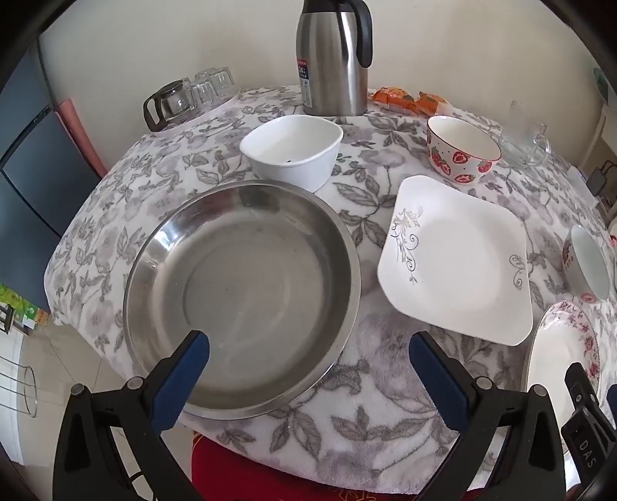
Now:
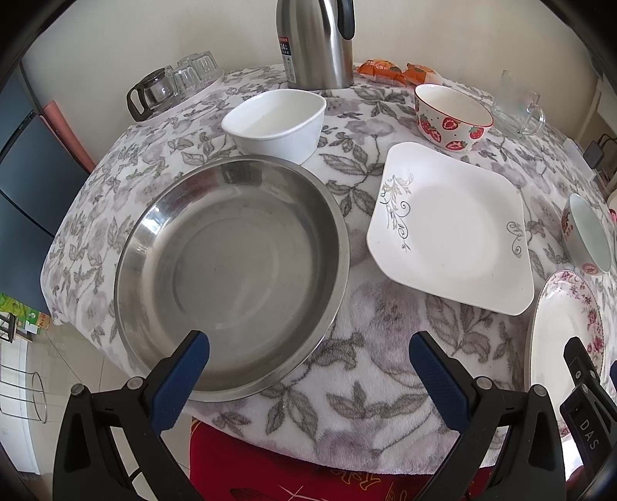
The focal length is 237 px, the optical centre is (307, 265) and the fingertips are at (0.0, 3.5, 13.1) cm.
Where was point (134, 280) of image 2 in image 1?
[144, 294]
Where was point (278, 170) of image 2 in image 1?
[294, 198]
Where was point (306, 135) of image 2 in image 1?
[322, 163]
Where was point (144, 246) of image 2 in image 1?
[155, 260]
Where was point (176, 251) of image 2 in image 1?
[188, 268]
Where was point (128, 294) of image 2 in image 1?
[137, 307]
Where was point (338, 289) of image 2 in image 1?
[348, 319]
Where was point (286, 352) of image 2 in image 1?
[295, 376]
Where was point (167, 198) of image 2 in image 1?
[182, 215]
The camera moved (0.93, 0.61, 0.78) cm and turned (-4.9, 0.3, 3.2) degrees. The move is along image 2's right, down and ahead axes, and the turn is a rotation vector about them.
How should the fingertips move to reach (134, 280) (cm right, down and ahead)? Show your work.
Match in image 1: (144, 294)
Lens distortion: too large to triangulate
Depth by eye: about 20.2 cm
Right of the camera: about -18.3 cm
Down from the camera: about 1.7 cm
From the fingertips = (right, down, depth) - fingertips = (-18.3, 1.7, 20.2) - (0.0, 3.5, 13.1) = (-18.3, -1.8, 7.1) cm
Between the fingers? no
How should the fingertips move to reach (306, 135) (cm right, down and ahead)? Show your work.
Match in image 1: (322, 163)
Lens distortion: too large to triangulate
Depth by eye: about 21.7 cm
Right of the camera: about -0.1 cm
Down from the camera: about -13.3 cm
From the fingertips = (right, down, depth) - fingertips = (-0.1, -13.3, 21.7) - (0.0, 3.5, 13.1) = (-0.1, -16.8, 8.6) cm
Between the fingers? no
